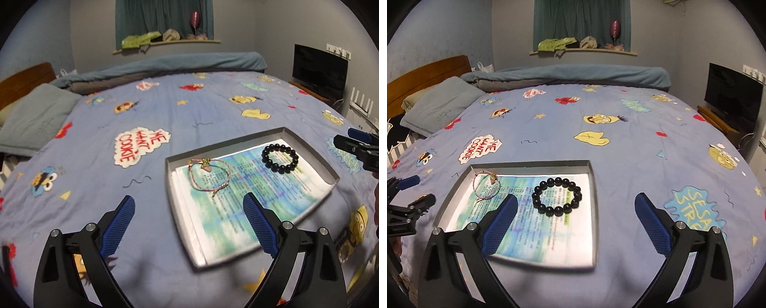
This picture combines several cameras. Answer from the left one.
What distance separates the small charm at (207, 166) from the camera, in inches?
roughly 10.8 inches
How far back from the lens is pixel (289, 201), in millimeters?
roughly 195 millimeters
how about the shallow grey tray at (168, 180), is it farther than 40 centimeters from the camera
nope
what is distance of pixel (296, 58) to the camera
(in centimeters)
roughly 105.5 centimeters
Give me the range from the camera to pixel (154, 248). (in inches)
roughly 6.7 inches
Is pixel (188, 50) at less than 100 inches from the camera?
yep
